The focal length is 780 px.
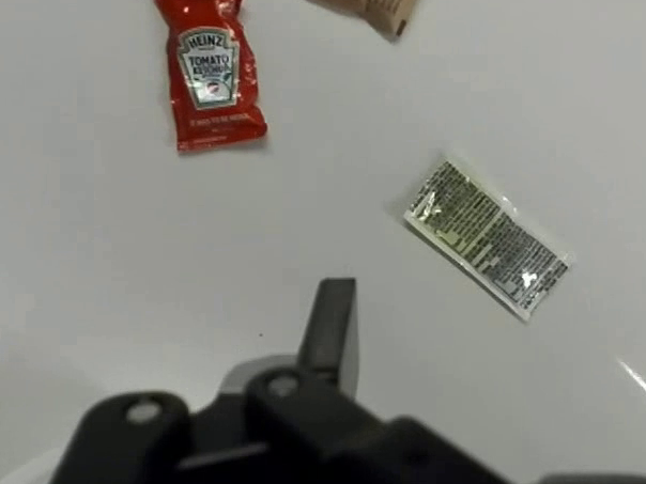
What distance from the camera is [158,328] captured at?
36.9 centimetres

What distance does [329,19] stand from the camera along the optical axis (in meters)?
0.341

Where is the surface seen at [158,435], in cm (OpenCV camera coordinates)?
(-2.1, 2.5, 10.7)

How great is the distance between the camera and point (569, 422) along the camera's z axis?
0.375m

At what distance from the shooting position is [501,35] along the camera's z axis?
1.111 feet

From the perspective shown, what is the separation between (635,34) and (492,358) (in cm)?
16.4

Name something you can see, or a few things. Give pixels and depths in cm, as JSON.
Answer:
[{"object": "silvery packet", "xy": [490, 239], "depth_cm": 35.7}, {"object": "red sachet", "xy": [211, 68], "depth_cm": 34.0}]

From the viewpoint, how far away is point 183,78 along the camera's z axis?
13.49 inches

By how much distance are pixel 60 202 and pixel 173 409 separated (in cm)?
26.9

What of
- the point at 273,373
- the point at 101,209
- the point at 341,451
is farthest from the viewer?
the point at 101,209

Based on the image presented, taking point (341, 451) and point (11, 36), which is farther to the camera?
point (11, 36)

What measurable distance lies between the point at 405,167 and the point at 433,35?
2.36 inches

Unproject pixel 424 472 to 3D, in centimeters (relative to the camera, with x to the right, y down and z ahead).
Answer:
(1.2, 2.6, 8.9)

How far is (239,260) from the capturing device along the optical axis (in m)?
0.364

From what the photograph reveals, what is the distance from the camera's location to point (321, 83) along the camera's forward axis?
0.347 metres

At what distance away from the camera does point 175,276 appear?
0.366 metres

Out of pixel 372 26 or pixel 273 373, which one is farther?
pixel 372 26

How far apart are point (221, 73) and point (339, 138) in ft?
0.189
